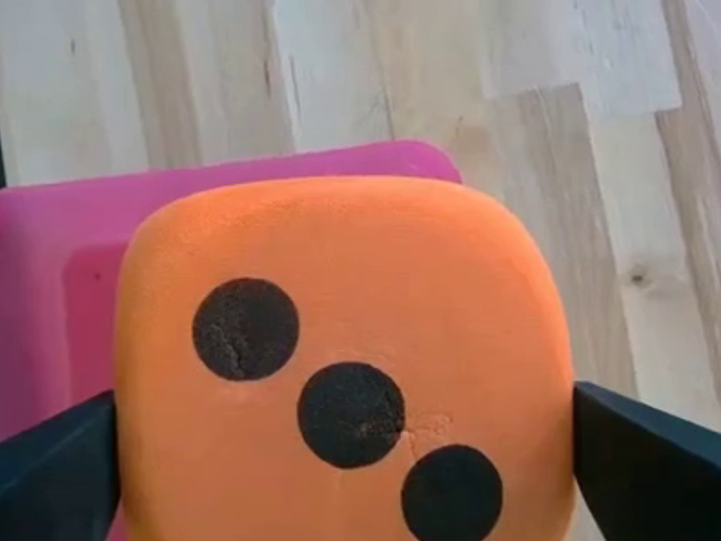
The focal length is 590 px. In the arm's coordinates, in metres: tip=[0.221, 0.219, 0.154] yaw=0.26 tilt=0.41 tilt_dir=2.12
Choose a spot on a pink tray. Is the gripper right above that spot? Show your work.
Pink tray: at (42, 234)
Going straight down, the gripper lands at: (362, 418)
Error right in the picture: about -0.129 m
Error up in the picture: about 0.056 m
Picture right, in the arm's axes = (cos(yaw), sin(yaw)) = (cos(0.26), sin(0.26)) = (0.966, 0.257)
Picture up, in the arm's axes = (-sin(yaw), cos(yaw)) = (-0.257, 0.966)
Move = error right * picture right + error up * picture up = -0.129 * (0.966, 0.257) + 0.056 * (-0.257, 0.966) = (-0.139, 0.021) m
New position = tip + move = (0.221, 0.219) + (-0.139, 0.021) = (0.082, 0.240) m
Length of the move = sqrt((-0.139)^2 + 0.021^2) = 0.141 m
Lined up (within 0.02 m)? 0.141 >= 0.02, so no
